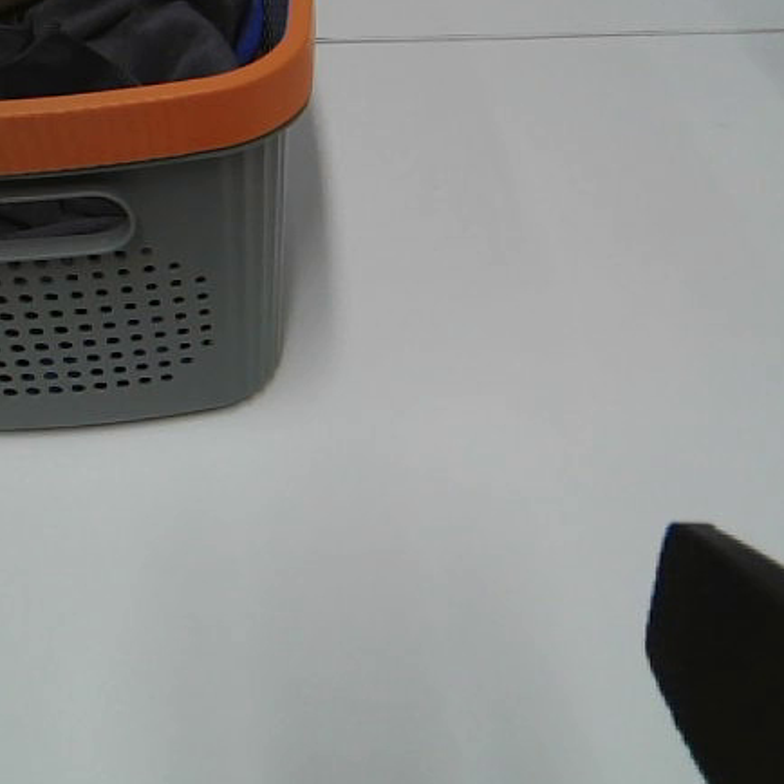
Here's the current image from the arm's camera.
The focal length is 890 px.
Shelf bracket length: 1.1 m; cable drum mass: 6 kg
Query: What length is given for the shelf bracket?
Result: The shelf bracket's length is given as 1.1 m.
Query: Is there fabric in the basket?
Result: Yes, there is.
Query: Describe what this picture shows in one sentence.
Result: A grey plastic basket with an orange rim and dark cloth inside sits on a white surface, with part of a black object at the lower right edge.
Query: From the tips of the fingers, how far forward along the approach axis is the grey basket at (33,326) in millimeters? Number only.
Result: 259
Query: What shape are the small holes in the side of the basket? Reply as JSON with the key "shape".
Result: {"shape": "oval"}
